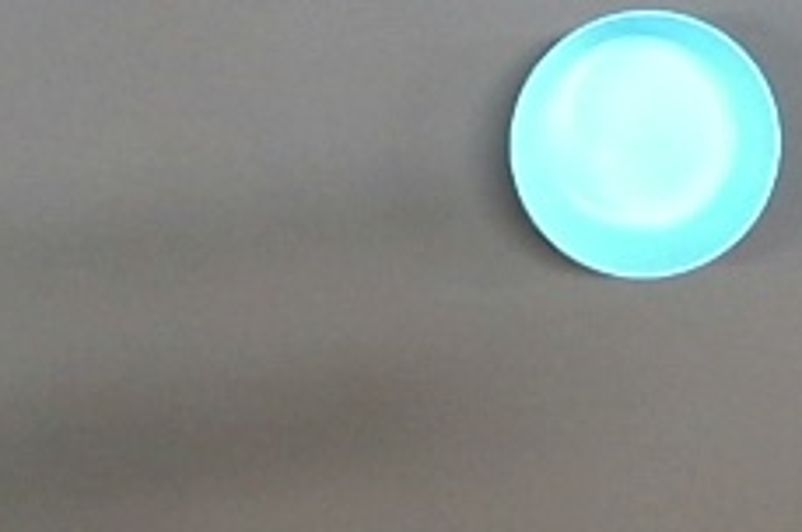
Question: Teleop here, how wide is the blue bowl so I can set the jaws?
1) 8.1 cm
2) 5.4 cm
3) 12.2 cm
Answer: 3

